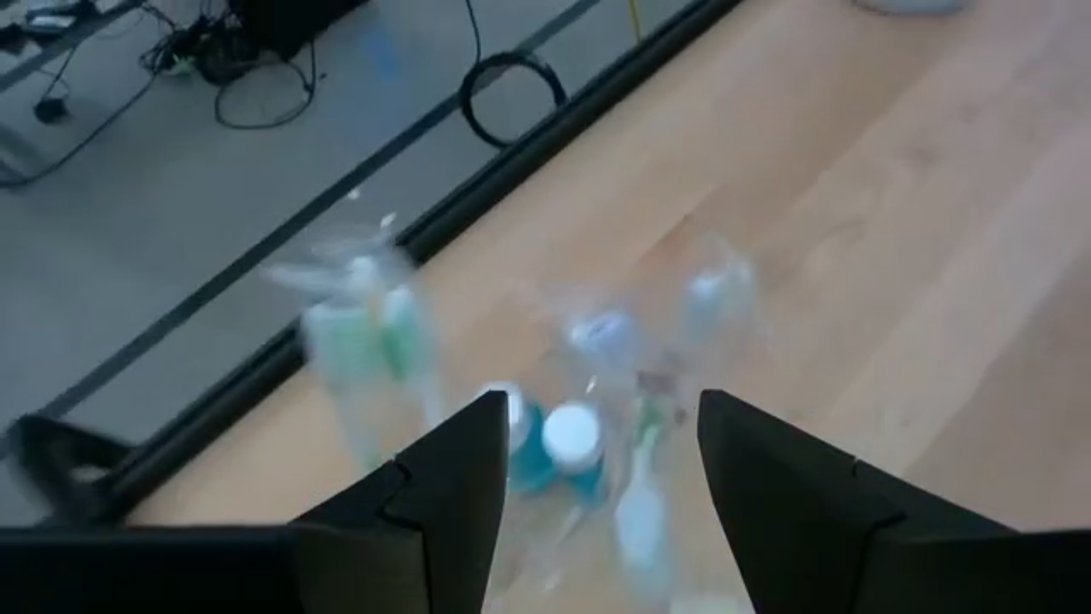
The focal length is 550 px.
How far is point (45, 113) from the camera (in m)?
2.19
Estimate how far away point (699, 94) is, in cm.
41.9
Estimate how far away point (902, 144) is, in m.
0.36
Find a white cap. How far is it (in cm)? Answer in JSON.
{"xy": [573, 428], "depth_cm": 21.3}
